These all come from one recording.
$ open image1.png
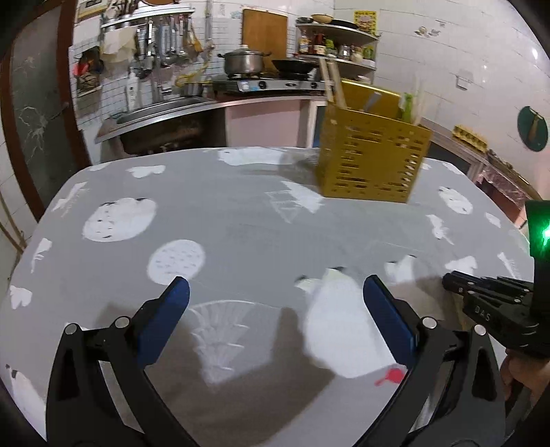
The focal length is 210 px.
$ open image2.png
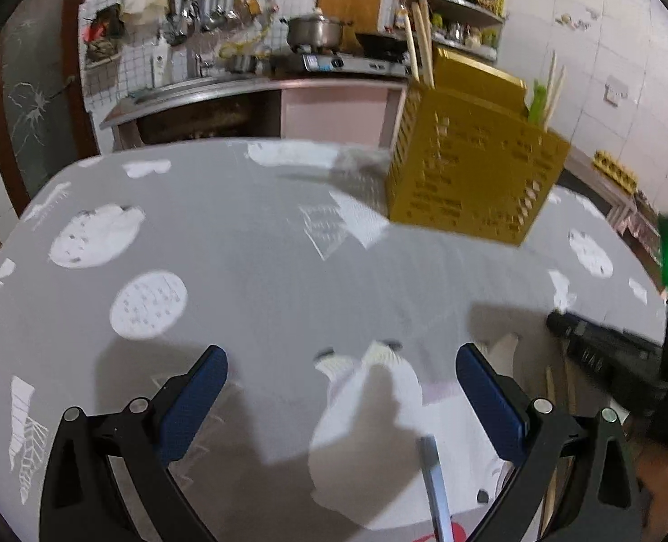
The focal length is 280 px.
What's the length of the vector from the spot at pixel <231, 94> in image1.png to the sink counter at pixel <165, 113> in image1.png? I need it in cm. Approximately 45.4 centimetres
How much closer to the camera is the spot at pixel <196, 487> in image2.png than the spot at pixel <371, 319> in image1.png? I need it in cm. 6.7 centimetres
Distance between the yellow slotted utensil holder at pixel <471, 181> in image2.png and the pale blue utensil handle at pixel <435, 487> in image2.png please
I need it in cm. Approximately 22.7 centimetres
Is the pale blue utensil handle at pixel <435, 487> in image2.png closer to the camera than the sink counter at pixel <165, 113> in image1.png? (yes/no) Yes
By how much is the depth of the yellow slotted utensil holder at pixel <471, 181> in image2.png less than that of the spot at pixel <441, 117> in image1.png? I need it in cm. 97.4 centimetres
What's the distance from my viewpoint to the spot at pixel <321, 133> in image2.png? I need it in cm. Approximately 105.8 centimetres
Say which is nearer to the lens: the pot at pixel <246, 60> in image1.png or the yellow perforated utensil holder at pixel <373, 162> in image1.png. The yellow perforated utensil holder
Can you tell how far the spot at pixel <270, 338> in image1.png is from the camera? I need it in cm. Approximately 14.7 centimetres
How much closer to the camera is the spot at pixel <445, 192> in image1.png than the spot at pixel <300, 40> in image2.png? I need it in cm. 51.8 centimetres
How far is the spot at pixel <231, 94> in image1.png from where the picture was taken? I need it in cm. Approximately 103.0 centimetres
